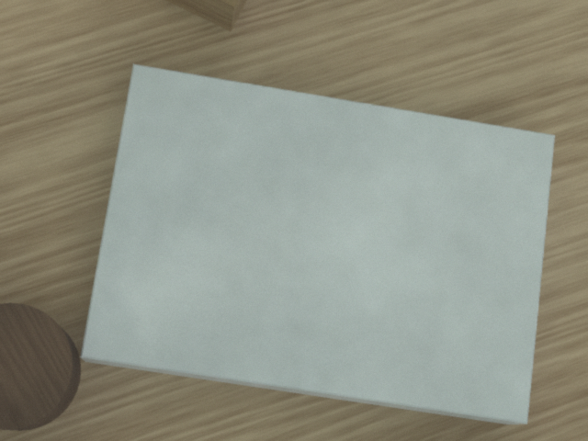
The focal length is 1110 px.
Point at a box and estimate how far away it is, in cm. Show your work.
Position in the image: (322, 247)
Opposite edges: (107, 212), (540, 284)
Span in the image = √((540 − 107)² + (284 − 212)²) = 439 px
Actual span ≈ 20.9 cm
Depth = focal length × actual span / span in the image = 1110 × 20.9 / 439 = 52.8 cm
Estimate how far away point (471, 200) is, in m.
0.537
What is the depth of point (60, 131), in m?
0.554
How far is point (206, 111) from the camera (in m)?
0.532
